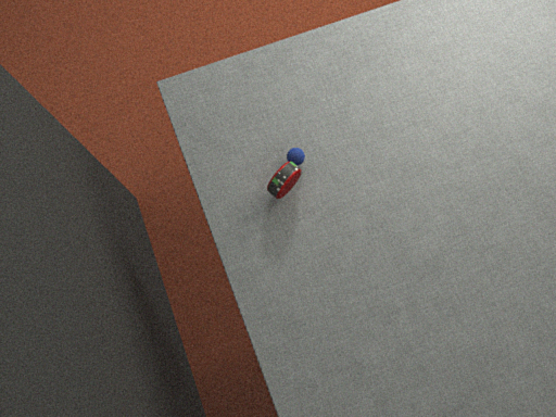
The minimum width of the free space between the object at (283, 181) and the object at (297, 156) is 0.9 cm.
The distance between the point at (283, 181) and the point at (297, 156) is 9.2 cm.
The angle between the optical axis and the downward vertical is 17°.
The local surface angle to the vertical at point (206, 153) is 90°.
